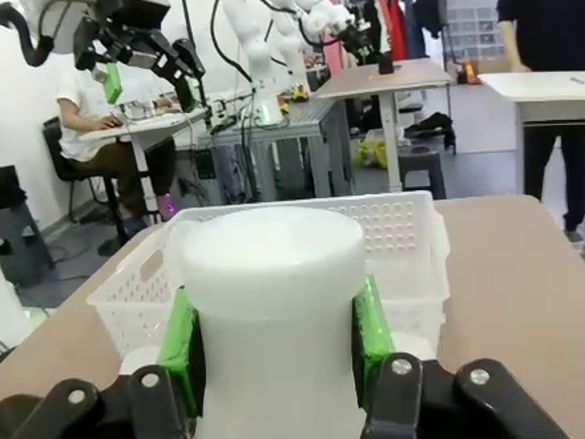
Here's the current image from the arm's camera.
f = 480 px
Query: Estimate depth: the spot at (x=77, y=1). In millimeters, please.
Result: About 477 millimeters.
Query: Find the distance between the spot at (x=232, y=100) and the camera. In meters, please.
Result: About 2.736 meters.
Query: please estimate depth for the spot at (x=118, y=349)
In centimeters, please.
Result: About 40.0 centimeters.
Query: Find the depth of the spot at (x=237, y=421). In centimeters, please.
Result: It's about 12.7 centimeters away.
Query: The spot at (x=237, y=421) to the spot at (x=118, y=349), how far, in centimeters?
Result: It comes to 31.2 centimeters.
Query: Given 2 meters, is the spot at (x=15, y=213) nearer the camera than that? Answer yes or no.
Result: No.
